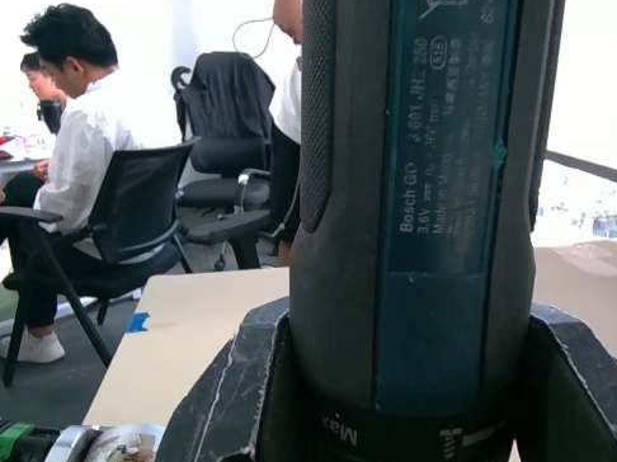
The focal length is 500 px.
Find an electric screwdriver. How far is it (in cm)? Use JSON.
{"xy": [429, 79], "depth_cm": 5.8}
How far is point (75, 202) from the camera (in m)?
1.382
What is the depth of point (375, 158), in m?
0.061
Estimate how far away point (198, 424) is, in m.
0.060
